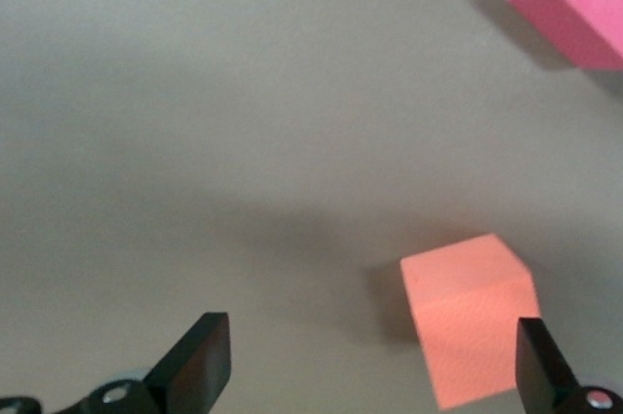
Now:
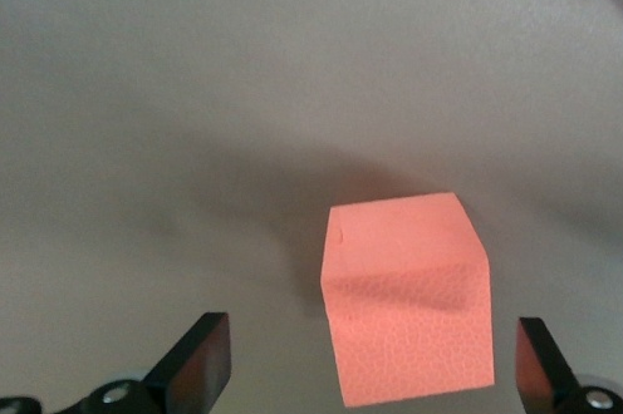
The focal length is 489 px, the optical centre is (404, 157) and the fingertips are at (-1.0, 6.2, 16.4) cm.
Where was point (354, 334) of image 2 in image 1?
[440, 347]
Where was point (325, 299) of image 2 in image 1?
[416, 322]
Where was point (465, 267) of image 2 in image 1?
[513, 285]
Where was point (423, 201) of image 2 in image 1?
[473, 242]
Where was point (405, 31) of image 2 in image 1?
[438, 119]
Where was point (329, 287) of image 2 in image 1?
[418, 313]
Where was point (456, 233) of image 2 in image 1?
[502, 262]
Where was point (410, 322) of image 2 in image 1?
[480, 332]
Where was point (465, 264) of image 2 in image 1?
[513, 282]
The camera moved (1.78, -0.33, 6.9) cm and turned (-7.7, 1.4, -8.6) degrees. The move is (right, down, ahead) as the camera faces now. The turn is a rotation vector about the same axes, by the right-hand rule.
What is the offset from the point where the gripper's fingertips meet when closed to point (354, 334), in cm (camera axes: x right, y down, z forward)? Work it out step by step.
Match in image 1: (440, 347)
Lens distortion: small
Without the rotation = (440, 347) rotated by (7.7, -1.4, 8.6) degrees = (404, 277)
Shift in y = 277 - 334 = -57 px
Pixels from centre = 277 - 157 = 120 px
Depth = (focal length * move down - pixels from centre * move ahead) / shift = (489 * (-0.33) - 120 * 6.9) / (-57) = (-161.37 - 828) / (-57) = -989.37 / (-57) = 17.4 cm
Right of the camera = (x - centre x) * depth / focal length = (354 - 404) * 17.4 / 489 = -1.8 cm
Down from the camera = (y - centre y) * depth / focal length = (334 - 157) * 17.4 / 489 = 6.3 cm
From the fingertips = (right, down, depth) - fingertips = (-1.8, 6.3, 17.4) - (-1.0, 6.2, 16.4) = (-0.8, 0.1, 1.0) cm
Would closing now pinch that exact spot? maybe
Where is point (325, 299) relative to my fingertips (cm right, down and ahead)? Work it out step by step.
Match in image 1: (416, 322)
Lens distortion: small
Without the rotation = (416, 322) rotated by (7.7, -1.4, 8.6) degrees = (385, 251)
Shift in x = 385 - 325 = 60 px
Pixels from centre = 385 - 404 = -19 px
Depth = (focal length * move right - pixels from centre * move ahead) / shift = (489 * 1.78 - (-19) * 6.9) / 60 = (870.42 - (-131.1)) / 60 = 1001.52 / 60 = 16.7 cm
Right of the camera = (x - centre x) * depth / focal length = (325 - 404) * 16.7 / 489 = -2.7 cm
Down from the camera = (y - centre y) * depth / focal length = (299 - 157) * 16.7 / 489 = 4.8 cm
From the fingertips = (right, down, depth) - fingertips = (-2.7, 4.8, 16.7) - (-1.0, 6.2, 16.4) = (-1.7, -1.4, 0.3) cm
Would closing now pinch that exact spot? maybe
